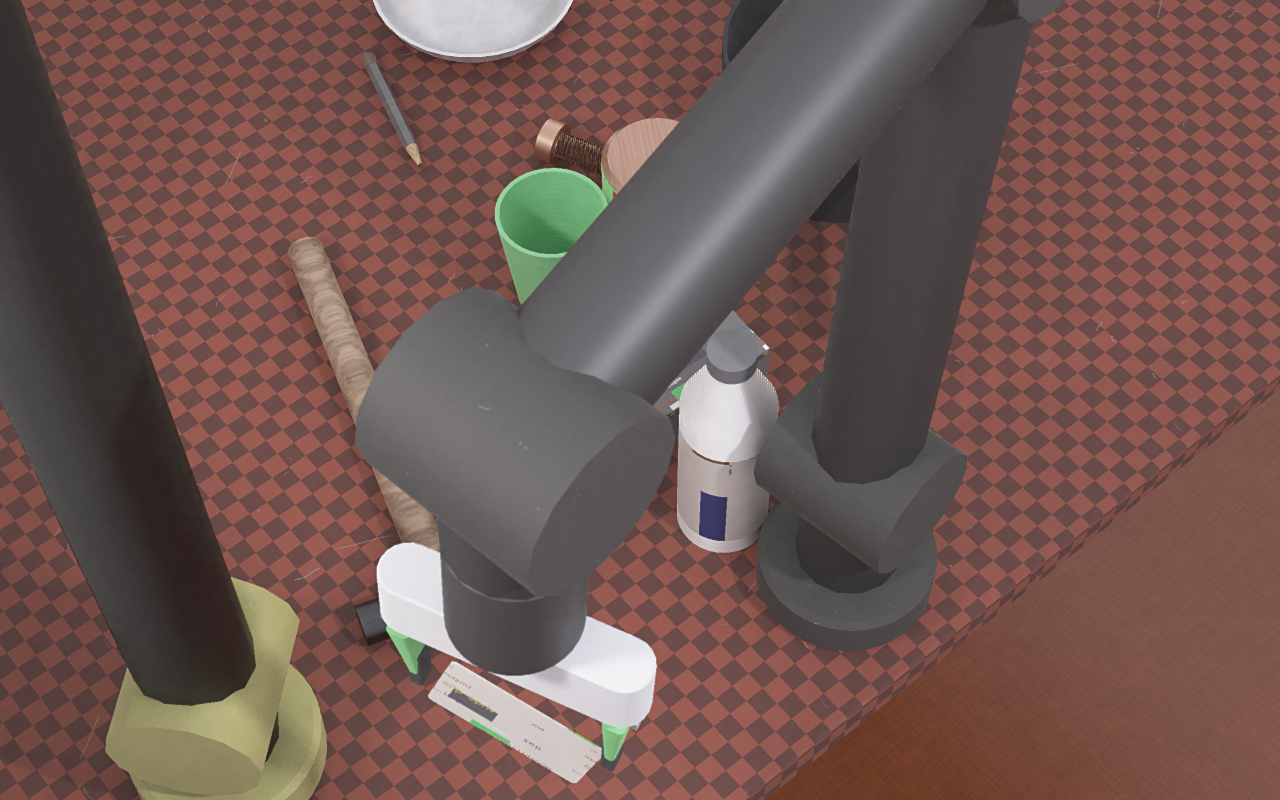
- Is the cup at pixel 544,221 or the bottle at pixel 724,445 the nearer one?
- The bottle is nearer the lens.
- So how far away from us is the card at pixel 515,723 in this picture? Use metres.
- The camera is 1.07 metres from the card at pixel 515,723.
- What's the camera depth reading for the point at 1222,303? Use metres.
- Close to 1.51 metres.
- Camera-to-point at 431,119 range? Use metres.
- The point at 431,119 sits about 1.60 metres away.
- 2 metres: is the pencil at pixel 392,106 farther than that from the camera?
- No.
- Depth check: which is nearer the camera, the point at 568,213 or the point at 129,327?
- The point at 129,327 sits closer.
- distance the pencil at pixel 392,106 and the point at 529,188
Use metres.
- roughly 0.18 metres
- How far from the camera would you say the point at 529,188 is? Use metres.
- Estimated at 1.47 metres.
